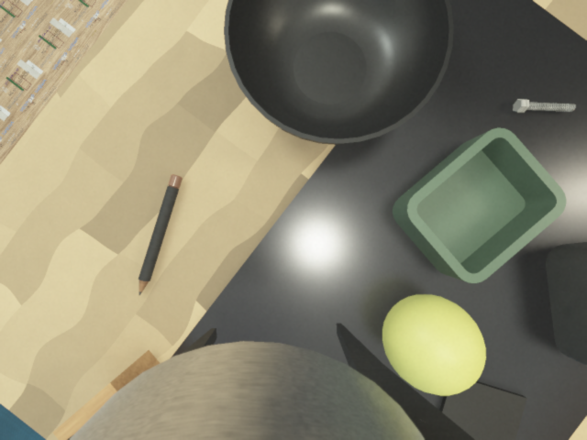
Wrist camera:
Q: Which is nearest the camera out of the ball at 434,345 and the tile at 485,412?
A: the ball
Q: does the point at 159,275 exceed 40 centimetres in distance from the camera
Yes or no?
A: no
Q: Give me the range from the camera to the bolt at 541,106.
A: 21.3 centimetres
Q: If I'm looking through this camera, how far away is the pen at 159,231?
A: 21.4 centimetres
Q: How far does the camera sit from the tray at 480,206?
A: 21.6 centimetres
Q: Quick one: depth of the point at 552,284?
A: 21.4 centimetres
